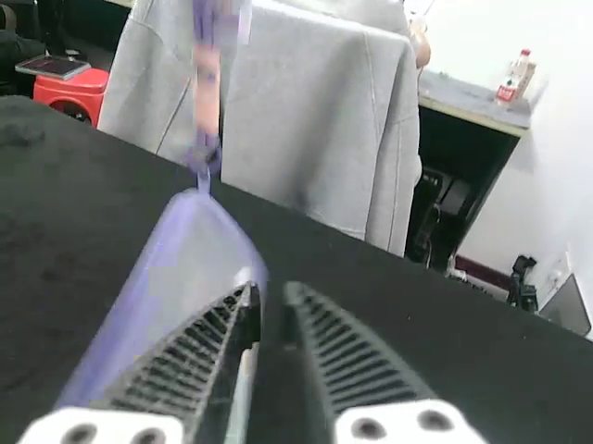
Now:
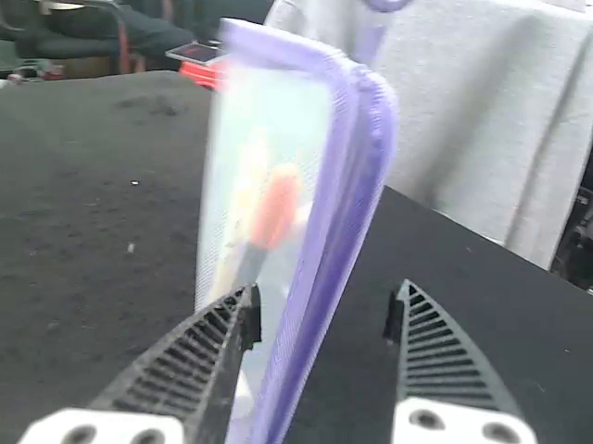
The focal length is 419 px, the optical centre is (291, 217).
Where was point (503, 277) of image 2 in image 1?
[360, 262]
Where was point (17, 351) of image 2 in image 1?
out of view
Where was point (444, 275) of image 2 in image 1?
[312, 268]
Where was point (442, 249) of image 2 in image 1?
[309, 246]
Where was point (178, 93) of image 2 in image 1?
[30, 124]
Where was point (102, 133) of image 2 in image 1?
out of view
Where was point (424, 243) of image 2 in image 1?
[294, 243]
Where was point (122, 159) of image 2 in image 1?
out of view
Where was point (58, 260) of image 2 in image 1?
out of view
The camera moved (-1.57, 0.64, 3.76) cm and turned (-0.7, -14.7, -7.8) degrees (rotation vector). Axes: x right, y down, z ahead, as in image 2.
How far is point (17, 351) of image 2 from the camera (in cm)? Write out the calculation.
Same point in image 1: out of view, so can't triangulate
Depth by eye ≈ 26.9 cm
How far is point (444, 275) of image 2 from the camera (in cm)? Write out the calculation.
Same point in image 1: (312, 268)
Lens distortion: small
With the camera's turn undone = (312, 268) rotated by (0.7, 14.7, 7.8) degrees = (416, 275)
Disparity in x = 416 - 444 = -28 px
Pixels from centre = 416 - 291 = 125 px
Depth = (focal length · move right - pixels from centre · move ahead) / disparity = (419 · (-1.57) - 125 · 3.76) / (-28) = (-657.83 - 470) / (-28) = -1127.83 / (-28) = 40.3 cm
